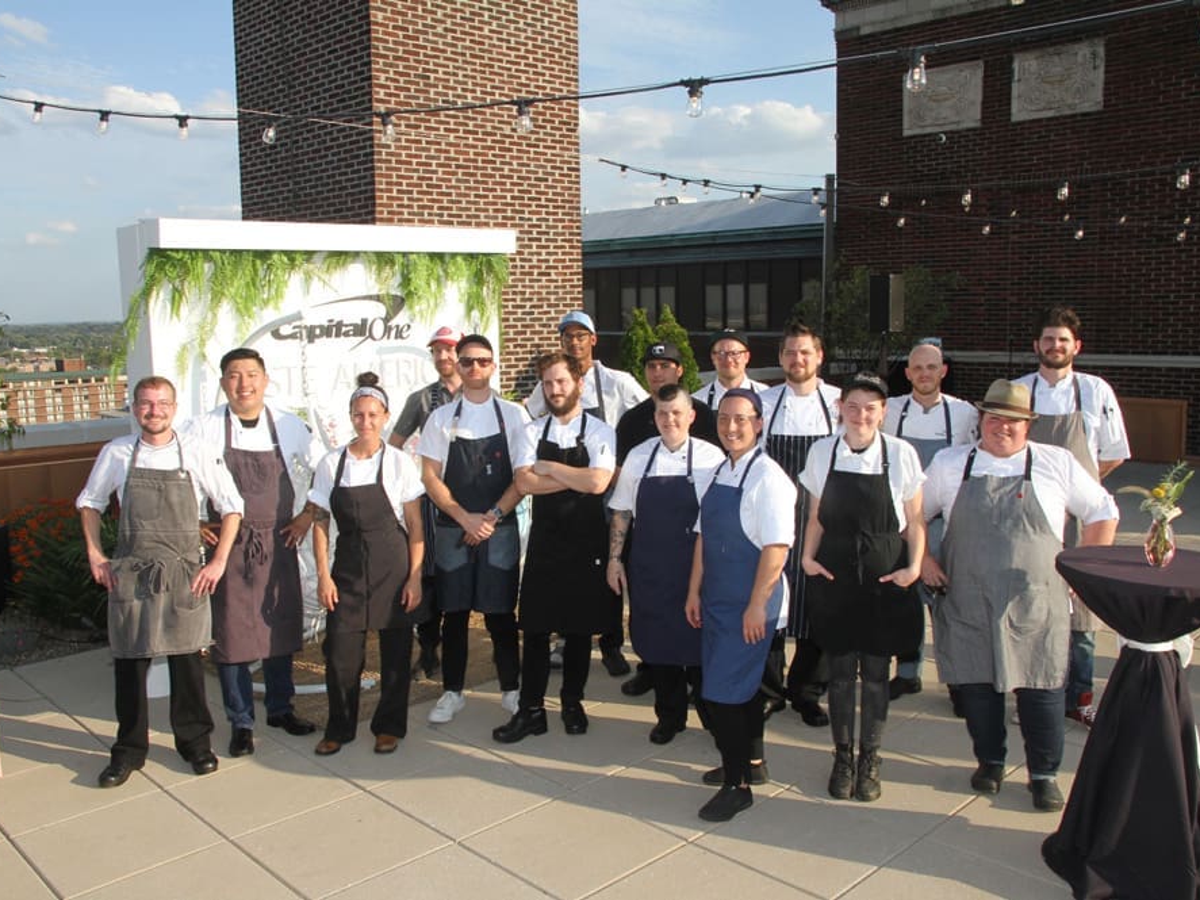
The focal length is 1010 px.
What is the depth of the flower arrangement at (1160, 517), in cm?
366.3
